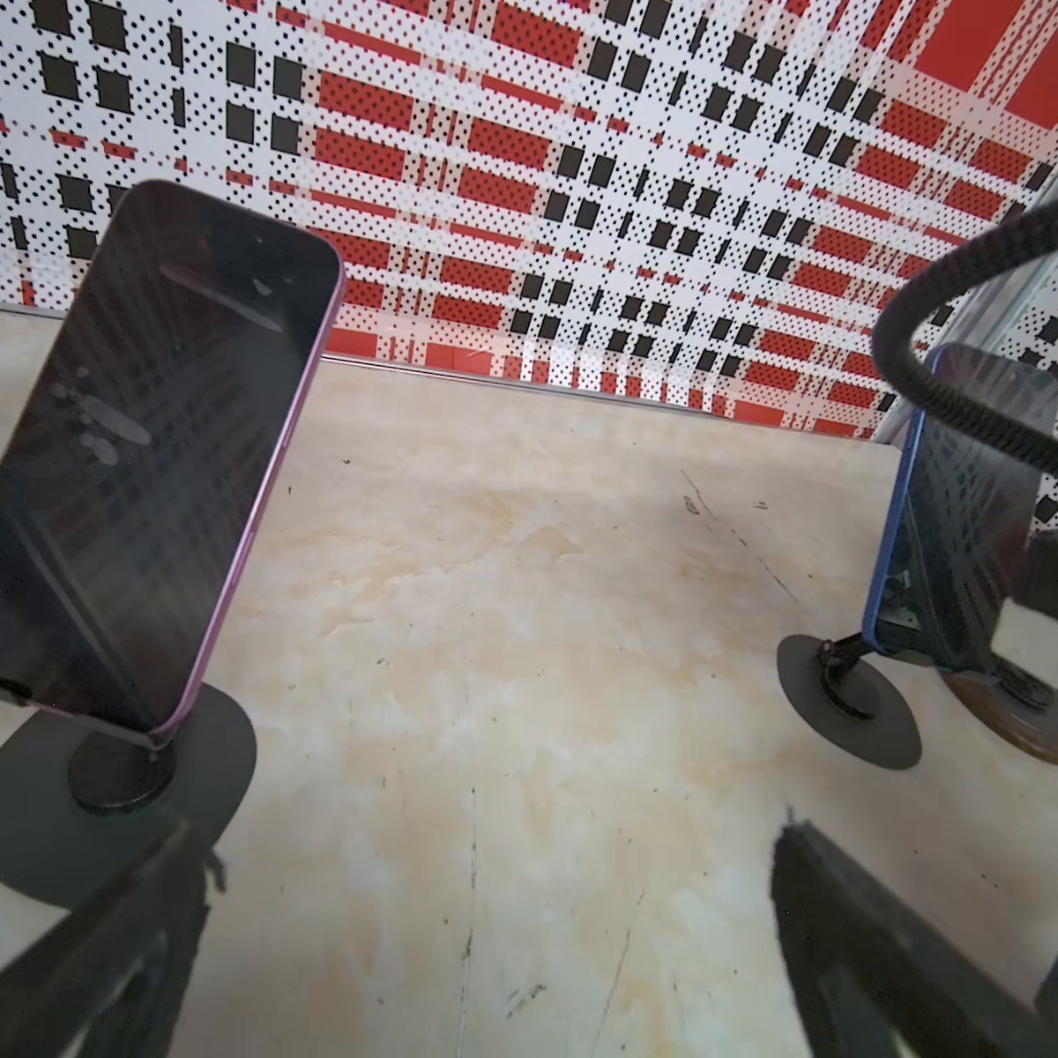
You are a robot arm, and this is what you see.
A mislabeled point sits on the blue phone at column 962, row 509 although it was supposed to mark the purple-edged phone at column 98, row 567. Is the mistake an offset to the left or right?
right
Which side edge of the image, left or right, would the purple-edged phone at column 98, row 567 reach first if pushed sideways along the shortest route out?
left
If depth keying removed only the more distant of the blue phone at column 962, row 509 and the purple-edged phone at column 98, row 567, would the purple-edged phone at column 98, row 567 disappear from the picture?
no
Moving sideways, through which edge could the dark grey metal stand at column 50, row 846 leave the frame only after the longer trip: right or left?
right
Which side of the photo is the blue phone at column 962, row 509 on, right or left?
right
